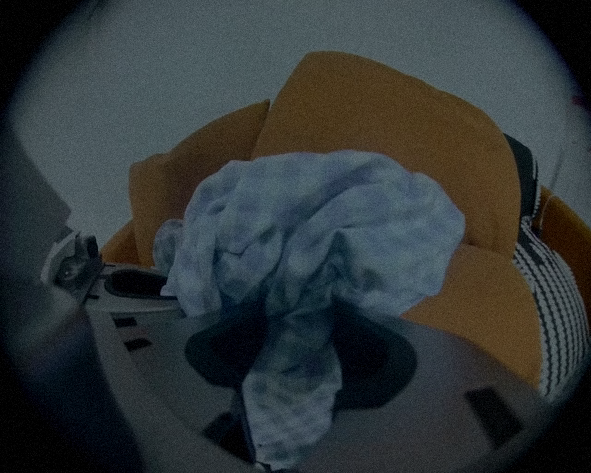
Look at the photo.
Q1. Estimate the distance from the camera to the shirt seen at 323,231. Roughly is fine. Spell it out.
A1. eighty-three millimetres

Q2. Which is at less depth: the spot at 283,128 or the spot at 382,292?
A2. the spot at 382,292

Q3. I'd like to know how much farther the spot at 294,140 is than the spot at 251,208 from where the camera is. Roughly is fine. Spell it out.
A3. fifty-eight millimetres

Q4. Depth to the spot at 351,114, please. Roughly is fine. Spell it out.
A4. one hundred thirty millimetres

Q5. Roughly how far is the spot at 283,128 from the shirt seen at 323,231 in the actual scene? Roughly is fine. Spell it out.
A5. one hundred fifty-five millimetres

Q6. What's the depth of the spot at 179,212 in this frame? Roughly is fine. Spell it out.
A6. two hundred fifty-seven millimetres

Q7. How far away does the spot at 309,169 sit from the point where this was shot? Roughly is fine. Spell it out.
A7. eighty-seven millimetres

